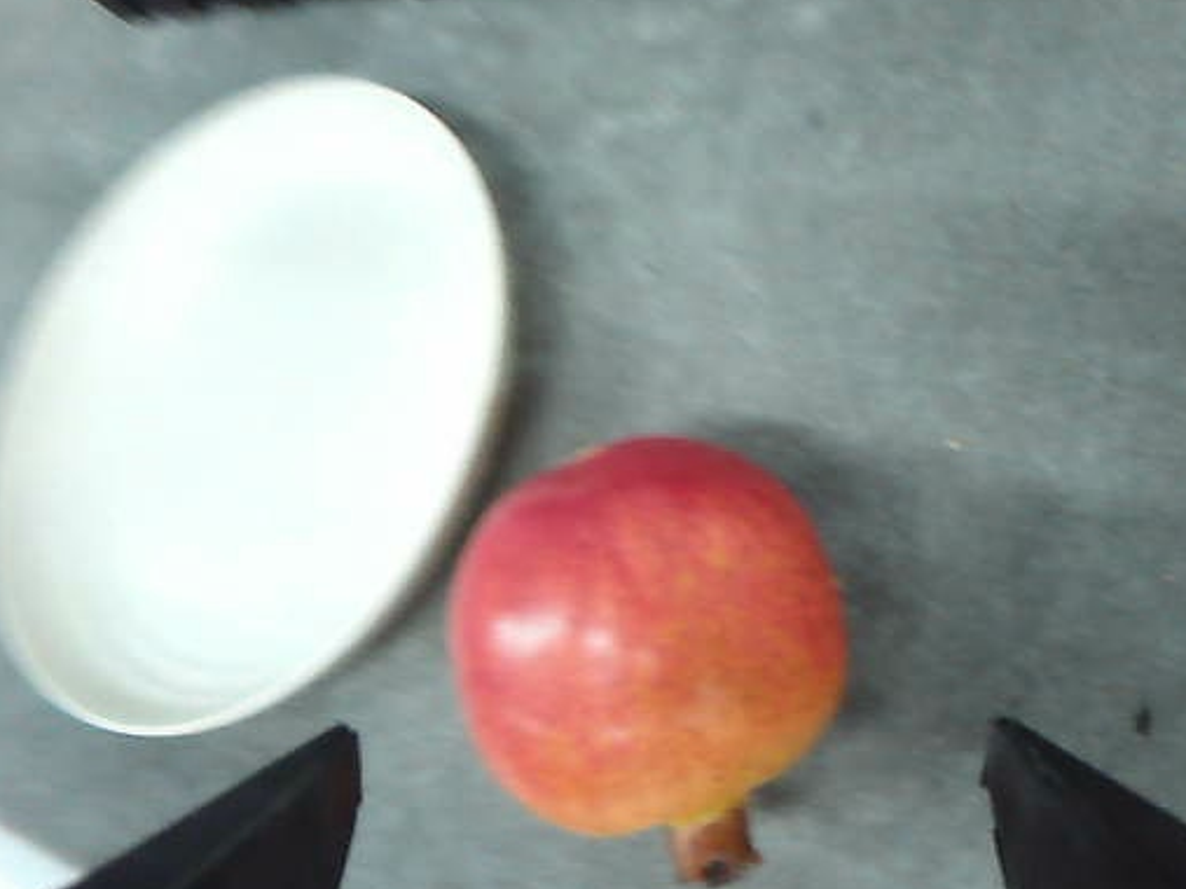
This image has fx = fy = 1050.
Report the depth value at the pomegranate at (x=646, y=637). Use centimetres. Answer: Approx. 17.6 cm.
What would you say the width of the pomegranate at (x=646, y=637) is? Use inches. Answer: Approx. 2.9 in.
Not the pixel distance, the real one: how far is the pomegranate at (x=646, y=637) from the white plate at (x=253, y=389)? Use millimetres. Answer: Approx. 213 mm.
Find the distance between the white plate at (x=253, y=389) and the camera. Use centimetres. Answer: Approx. 33.6 cm.
